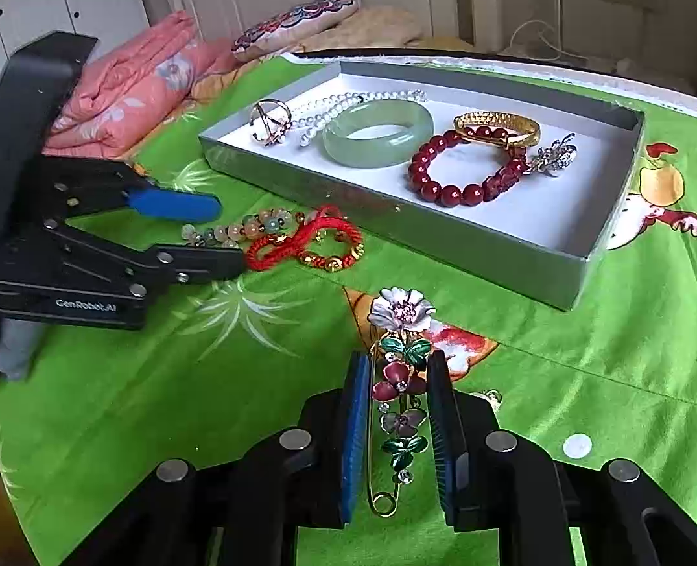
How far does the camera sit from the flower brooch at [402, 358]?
125 millimeters
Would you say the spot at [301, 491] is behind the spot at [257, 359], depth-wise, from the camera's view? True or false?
false
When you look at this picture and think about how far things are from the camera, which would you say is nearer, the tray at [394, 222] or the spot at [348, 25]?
the tray at [394, 222]
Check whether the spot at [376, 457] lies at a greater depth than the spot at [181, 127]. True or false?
false
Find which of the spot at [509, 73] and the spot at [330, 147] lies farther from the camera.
the spot at [509, 73]
